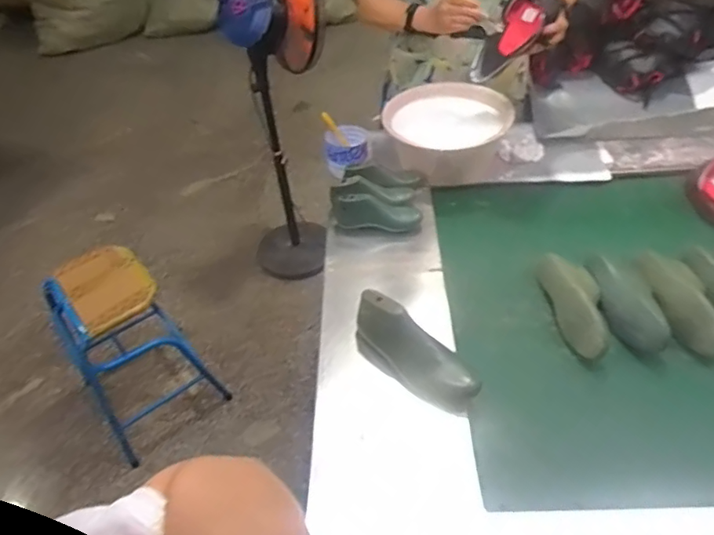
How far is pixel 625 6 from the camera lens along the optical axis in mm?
1617

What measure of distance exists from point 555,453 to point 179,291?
5.687 ft

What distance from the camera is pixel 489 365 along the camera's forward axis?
89.2cm

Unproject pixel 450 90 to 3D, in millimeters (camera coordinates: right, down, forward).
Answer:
(246, -465, 1393)

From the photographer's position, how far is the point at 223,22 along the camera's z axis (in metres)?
1.59

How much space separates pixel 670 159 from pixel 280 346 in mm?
1334

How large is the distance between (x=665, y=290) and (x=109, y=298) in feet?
4.25

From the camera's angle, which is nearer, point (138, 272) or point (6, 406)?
point (138, 272)

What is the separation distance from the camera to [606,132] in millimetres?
1349

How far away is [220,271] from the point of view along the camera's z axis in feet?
7.40

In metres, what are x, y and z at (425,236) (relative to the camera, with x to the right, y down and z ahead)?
(0.151, -0.068, 1.169)

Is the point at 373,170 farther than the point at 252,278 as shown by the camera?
No

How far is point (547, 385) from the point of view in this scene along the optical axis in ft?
2.87

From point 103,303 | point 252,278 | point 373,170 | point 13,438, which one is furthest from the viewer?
point 252,278

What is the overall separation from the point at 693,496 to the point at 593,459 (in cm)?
12.9

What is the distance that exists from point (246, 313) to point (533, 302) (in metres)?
1.26

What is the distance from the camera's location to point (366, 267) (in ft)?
3.65

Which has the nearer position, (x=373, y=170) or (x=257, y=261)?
(x=373, y=170)

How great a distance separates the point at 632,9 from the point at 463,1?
749 mm

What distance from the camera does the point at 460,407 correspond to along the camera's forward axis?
0.84 meters

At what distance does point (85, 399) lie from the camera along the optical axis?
1.80 meters

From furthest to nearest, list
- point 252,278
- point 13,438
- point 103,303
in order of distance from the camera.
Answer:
point 252,278
point 13,438
point 103,303

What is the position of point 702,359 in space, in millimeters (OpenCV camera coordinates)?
(600, 160, 921)
